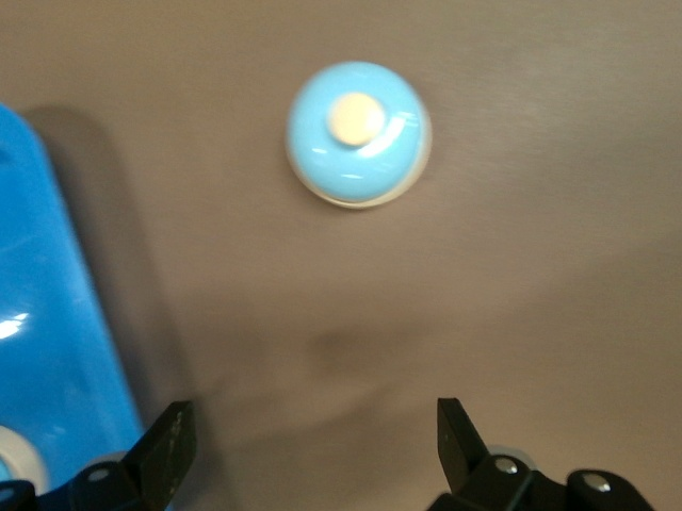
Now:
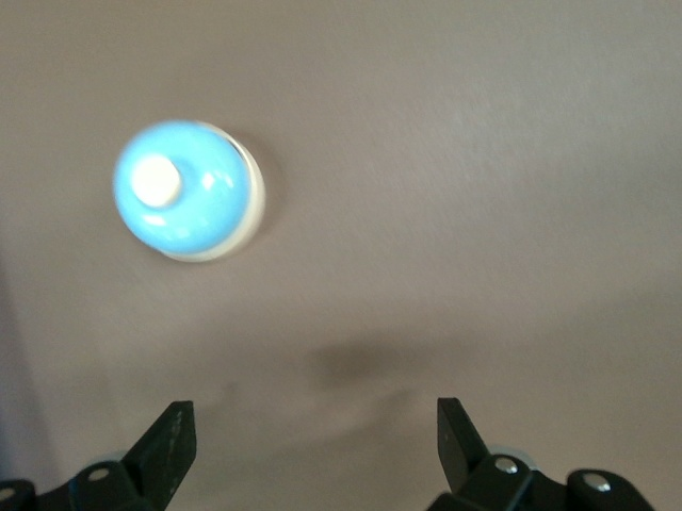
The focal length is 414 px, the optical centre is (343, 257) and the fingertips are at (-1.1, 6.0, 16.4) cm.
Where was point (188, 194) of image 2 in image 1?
[378, 134]
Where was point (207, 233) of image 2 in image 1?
[381, 177]
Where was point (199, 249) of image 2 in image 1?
[367, 193]
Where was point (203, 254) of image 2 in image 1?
[366, 201]
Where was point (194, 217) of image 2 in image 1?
[375, 159]
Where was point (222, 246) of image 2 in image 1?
[387, 193]
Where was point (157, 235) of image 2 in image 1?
[329, 175]
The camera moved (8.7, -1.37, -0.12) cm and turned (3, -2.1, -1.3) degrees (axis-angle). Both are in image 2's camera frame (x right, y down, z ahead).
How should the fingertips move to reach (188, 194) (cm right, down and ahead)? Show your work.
In image 1: (378, 134)
Lens distortion: small
With the camera's turn undone = (378, 134) rotated by (-3, 2.1, 1.3) degrees = (395, 158)
Parallax in x = 395 - 188 = 207 px
Pixels from centre = 395 - 343 = 52 px
Depth = (focal length * move right - pixels from centre * move ahead) / parallax = (414 * 8.7 - 52 * (-0.12)) / 207 = (3601.8 - (-6.24)) / 207 = 3608.04 / 207 = 17.4 cm
Right of the camera = (x - centre x) * depth / focal length = (188 - 343) * 17.4 / 414 = -6.5 cm
Down from the camera = (y - centre y) * depth / focal length = (194 - 257) * 17.4 / 414 = -2.6 cm
Offset = (right, down, depth) - fingertips = (-6.5, -2.6, 17.4) - (-1.1, 6.0, 16.4) = (-5.4, -8.6, 1.0) cm
Between the fingers? no
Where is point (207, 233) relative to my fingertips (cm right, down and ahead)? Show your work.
In image 1: (381, 177)
Lens distortion: small
With the camera's turn undone = (381, 177) rotated by (-3, 2.1, 1.3) degrees = (398, 200)
Parallax in x = 398 - 207 = 191 px
Pixels from centre = 398 - 343 = 55 px
Depth = (focal length * move right - pixels from centre * move ahead) / parallax = (414 * 8.7 - 55 * (-0.12)) / 191 = (3601.8 - (-6.6)) / 191 = 3608.4 / 191 = 18.9 cm
Right of the camera = (x - centre x) * depth / focal length = (207 - 343) * 18.9 / 414 = -6.2 cm
Down from the camera = (y - centre y) * depth / focal length = (233 - 257) * 18.9 / 414 = -1.1 cm
Offset = (right, down, depth) - fingertips = (-6.2, -1.1, 18.9) - (-1.1, 6.0, 16.4) = (-5.1, -7.1, 2.5) cm
Between the fingers? no
